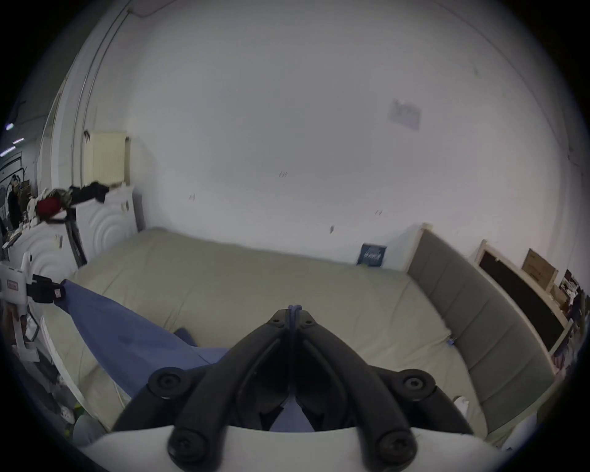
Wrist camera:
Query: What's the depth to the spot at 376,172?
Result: 35.9 inches
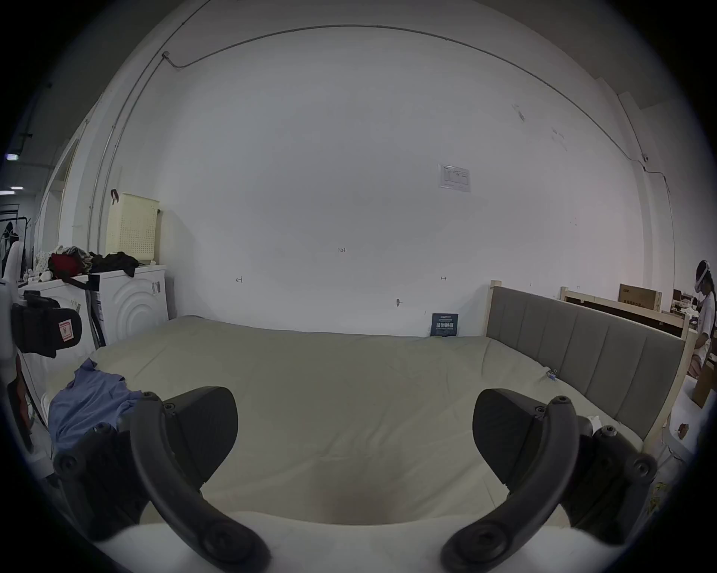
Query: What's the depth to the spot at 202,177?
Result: 42.9 inches
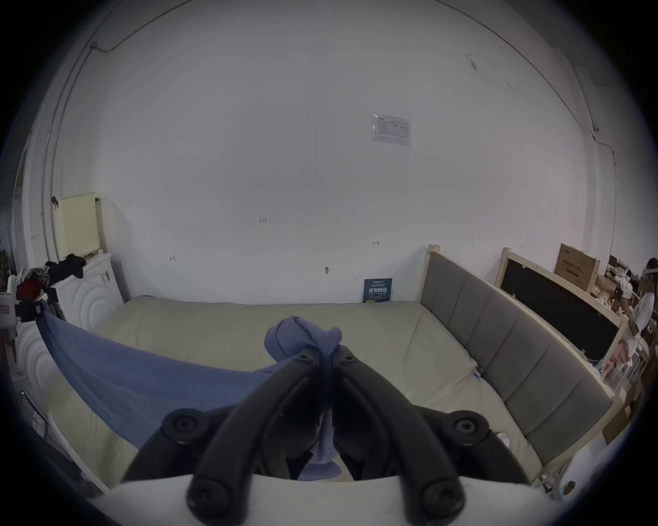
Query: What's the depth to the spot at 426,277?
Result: 40.3 inches
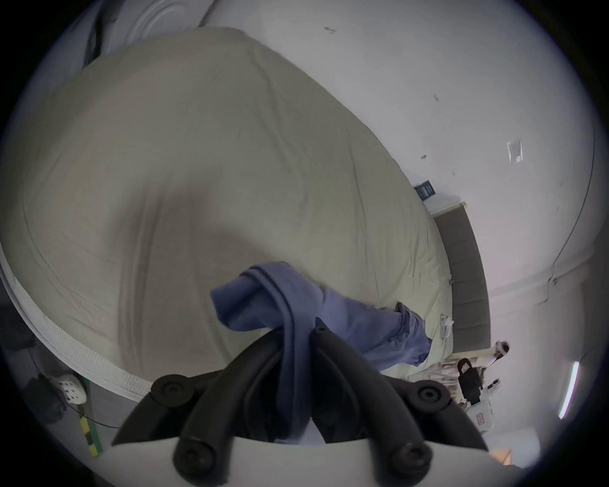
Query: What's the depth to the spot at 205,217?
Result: 7.9 inches
